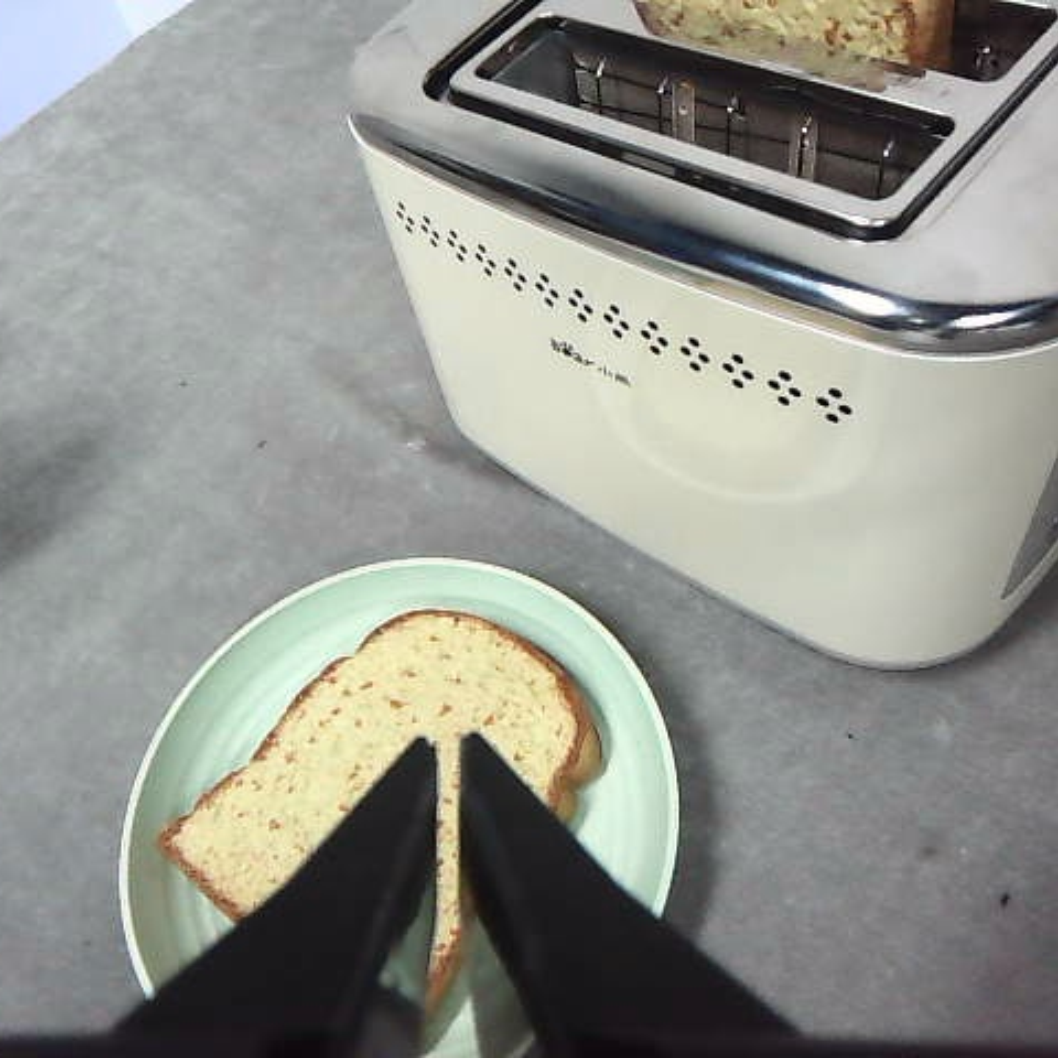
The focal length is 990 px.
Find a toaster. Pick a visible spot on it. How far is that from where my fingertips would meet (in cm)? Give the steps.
Where the fingertips would meet: at (450, 764), depth ≈ 12.3 cm
Toaster: at (785, 309), depth ≈ 24.0 cm
Ahead = object depth - fingertip depth = 24.0 - 12.3 = 11.7 cm
Right of the fingertips ≈ 8.2 cm
Down from the fingertips ≈ -8.2 cm
Total distance = √(ahead² + right² + down²) = √(11.7² + 8.2² + (-8.2)²) = 16.5 cm
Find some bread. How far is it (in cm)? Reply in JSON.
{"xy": [437, 673], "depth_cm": 36.9}
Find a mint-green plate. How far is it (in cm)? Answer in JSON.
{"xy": [212, 728], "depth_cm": 39.6}
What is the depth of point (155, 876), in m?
0.373
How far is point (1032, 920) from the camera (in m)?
0.303
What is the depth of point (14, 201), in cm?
68.9
